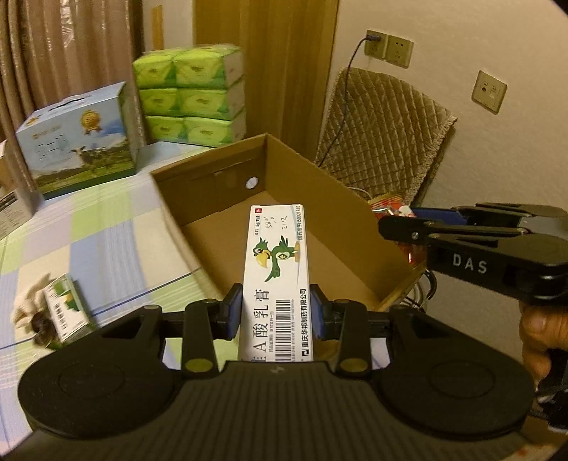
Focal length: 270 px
What's the depth of the spot at pixel 473,151 in this frame?

0.556 metres

Which is the closer of the two, the spot at pixel 292,18 or the spot at pixel 181,218?

The spot at pixel 181,218

Can you estimate how far the spot at pixel 124,129 is from the spot at pixel 376,327?

0.572 metres

Determine the distance from the spot at pixel 181,218 to the spot at pixel 360,23.

0.802 metres

Depth of the spot at pixel 376,327 from the viewer?

0.091 metres

Find the depth of the spot at pixel 360,23.

0.644 metres

Compute the depth of the spot at pixel 312,236 in camera coordinates.

0.454 metres

What's the spatial distance between the spot at pixel 292,18 and the spot at pixel 473,151?

0.648 metres

